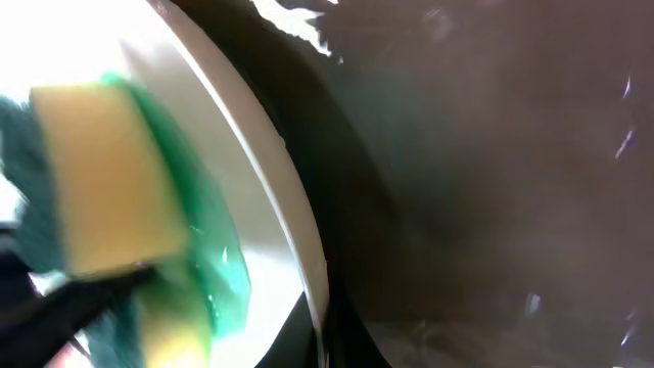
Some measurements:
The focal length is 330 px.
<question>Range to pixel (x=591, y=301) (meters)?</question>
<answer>I'd say 0.064 meters.</answer>
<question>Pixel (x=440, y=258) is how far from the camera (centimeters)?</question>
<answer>Looks like 7.7 centimeters.</answer>
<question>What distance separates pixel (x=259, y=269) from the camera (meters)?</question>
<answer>I'd say 0.108 meters.</answer>
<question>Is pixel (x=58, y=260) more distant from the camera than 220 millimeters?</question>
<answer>no</answer>
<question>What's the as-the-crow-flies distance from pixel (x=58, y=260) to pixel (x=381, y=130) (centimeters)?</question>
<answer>About 10.0 centimeters.</answer>
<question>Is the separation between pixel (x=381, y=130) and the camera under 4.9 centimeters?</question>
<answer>no</answer>
